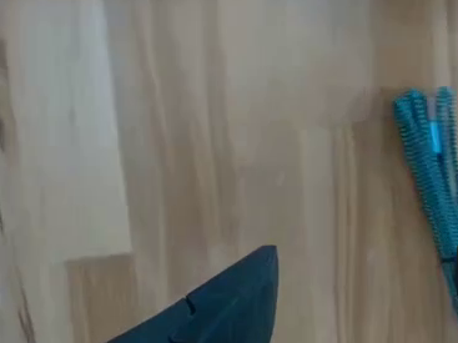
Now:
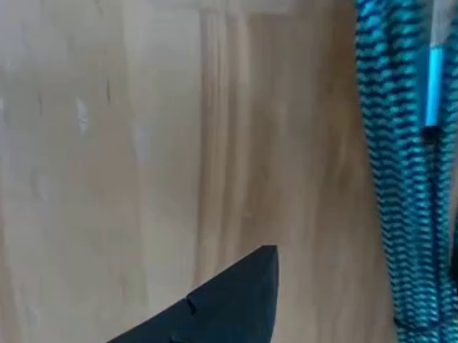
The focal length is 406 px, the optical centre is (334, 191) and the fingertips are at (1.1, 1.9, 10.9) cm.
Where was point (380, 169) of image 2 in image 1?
[421, 183]
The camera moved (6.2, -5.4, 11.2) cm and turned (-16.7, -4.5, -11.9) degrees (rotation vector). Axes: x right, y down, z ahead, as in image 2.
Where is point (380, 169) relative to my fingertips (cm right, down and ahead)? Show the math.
In image 1: (421, 183)
Lens distortion: small
Corrected for the turn = (421, 183) rotated by (16.7, 4.5, 11.9) degrees = (472, 83)
Parallax in x = 472 - 380 = 92 px
Pixels from centre = 472 - 334 = 138 px
Depth = (focal length * move right - pixels from centre * move ahead) / parallax = (406 * 6.2 - 138 * 11.2) / 92 = (2517.2 - 1545.6) / 92 = 971.6 / 92 = 10.6 cm
Right of the camera = (x - centre x) * depth / focal length = (380 - 334) * 10.6 / 406 = 1.2 cm
Down from the camera = (y - centre y) * depth / focal length = (169 - 191) * 10.6 / 406 = -0.6 cm
From the fingertips = (right, down, depth) - fingertips = (1.2, -0.6, 10.6) - (1.1, 1.9, 10.9) = (0.1, -2.5, -0.3) cm
Between the fingers? no
